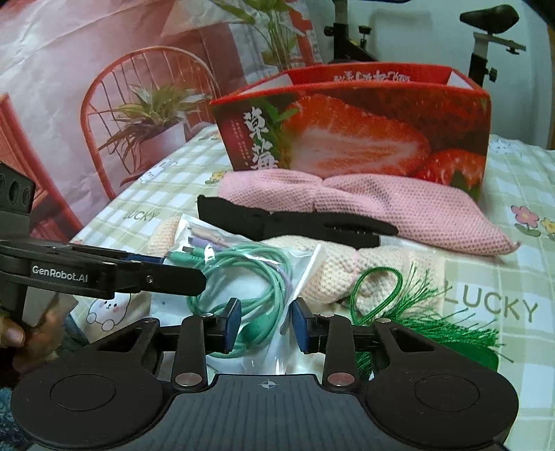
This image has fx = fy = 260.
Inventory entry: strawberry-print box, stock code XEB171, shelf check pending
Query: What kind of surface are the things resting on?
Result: a table with a checked, patterned tablecloth
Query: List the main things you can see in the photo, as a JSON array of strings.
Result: ["strawberry-print box", "pink cloth", "black cloth item", "cream cloth", "clear plastic packet with green cord", "green stringy cord", "black gripper", "potted plant", "rattan chair", "exercise bike", "patterned tablecloth"]
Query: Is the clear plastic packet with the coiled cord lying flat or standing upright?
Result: lying flat
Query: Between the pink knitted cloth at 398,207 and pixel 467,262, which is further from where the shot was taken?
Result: the pink knitted cloth at 398,207
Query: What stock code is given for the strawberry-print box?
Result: XEB171
